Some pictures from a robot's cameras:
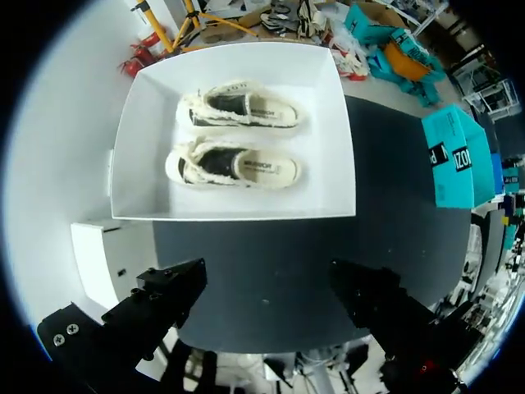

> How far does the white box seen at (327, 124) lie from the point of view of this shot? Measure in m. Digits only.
0.281
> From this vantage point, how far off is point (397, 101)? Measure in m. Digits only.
1.082
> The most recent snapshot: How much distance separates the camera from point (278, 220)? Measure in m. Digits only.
0.347
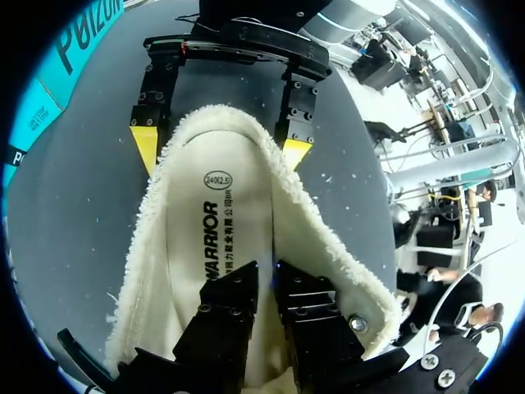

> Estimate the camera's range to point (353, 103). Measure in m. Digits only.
0.208
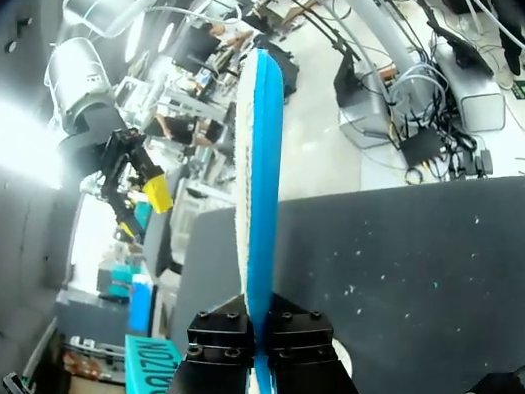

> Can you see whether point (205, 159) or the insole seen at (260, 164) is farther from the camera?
point (205, 159)
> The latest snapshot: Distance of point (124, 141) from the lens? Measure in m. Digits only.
0.187
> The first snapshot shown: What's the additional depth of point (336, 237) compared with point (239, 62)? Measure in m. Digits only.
0.109
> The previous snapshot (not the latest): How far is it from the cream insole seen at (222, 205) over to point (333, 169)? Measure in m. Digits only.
0.122
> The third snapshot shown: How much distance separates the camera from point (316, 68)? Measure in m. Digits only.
1.760
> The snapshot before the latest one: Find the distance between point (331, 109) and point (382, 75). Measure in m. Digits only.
1.887
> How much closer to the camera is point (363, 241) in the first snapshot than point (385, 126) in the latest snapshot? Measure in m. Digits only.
0.423
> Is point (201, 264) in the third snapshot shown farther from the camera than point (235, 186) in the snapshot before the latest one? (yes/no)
yes
